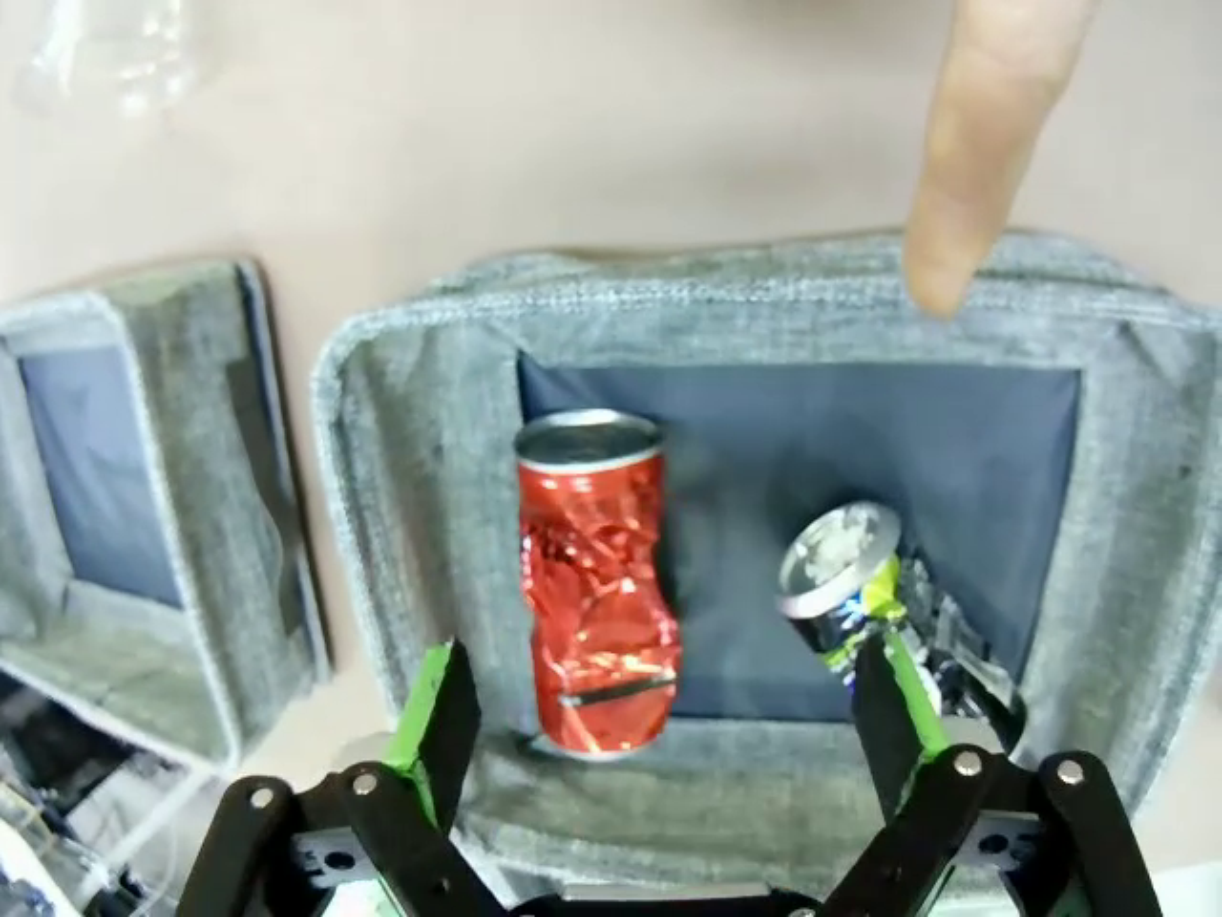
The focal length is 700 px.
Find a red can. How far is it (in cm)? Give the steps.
Location: (604, 644)
Edges: (581, 412), (615, 754)
Size in the image = sqrt((615 - 581)**2 + (754 - 412)**2) = 344 px
Real size ~ 13.0 cm
Depth = focal length * real size / size in the image = 700 * 13.0 / 344 = 26.5 cm
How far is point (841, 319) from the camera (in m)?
0.219
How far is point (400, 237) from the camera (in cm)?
25.7
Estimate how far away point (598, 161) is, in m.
0.229
